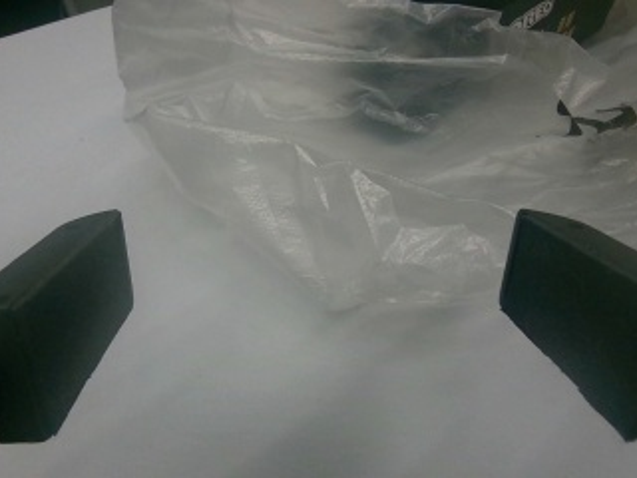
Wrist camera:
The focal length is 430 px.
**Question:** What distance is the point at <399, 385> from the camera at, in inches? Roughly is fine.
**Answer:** That's 6 in.

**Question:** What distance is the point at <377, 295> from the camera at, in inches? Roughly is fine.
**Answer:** That's 5 in.

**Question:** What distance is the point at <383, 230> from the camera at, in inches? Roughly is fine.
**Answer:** That's 5 in.

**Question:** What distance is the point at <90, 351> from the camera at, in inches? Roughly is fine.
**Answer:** That's 3 in.

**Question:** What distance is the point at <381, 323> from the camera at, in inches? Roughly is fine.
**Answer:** That's 6 in.

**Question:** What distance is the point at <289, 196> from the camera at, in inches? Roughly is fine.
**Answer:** That's 6 in.

